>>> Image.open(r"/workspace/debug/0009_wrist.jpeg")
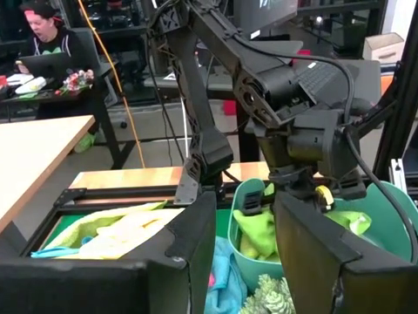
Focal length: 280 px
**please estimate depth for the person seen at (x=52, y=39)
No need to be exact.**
229cm

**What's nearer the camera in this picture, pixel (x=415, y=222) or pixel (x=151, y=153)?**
pixel (x=415, y=222)

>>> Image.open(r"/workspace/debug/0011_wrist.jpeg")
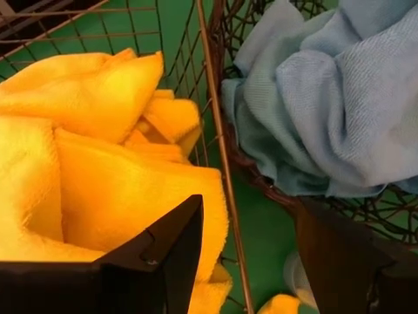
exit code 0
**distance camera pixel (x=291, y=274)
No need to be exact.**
29cm

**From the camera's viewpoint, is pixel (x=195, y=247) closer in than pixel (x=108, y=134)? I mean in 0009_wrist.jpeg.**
yes

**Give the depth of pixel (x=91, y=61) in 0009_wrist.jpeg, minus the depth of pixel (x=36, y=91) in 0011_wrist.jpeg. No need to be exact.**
207cm

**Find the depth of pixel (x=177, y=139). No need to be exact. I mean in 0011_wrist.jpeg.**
22cm

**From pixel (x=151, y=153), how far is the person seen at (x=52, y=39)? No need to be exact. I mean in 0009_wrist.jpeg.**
121cm

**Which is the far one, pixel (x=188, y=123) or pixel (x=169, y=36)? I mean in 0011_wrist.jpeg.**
pixel (x=169, y=36)

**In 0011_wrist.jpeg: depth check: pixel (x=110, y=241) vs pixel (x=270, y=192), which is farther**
pixel (x=270, y=192)

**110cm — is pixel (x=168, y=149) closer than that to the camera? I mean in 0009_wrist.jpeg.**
no

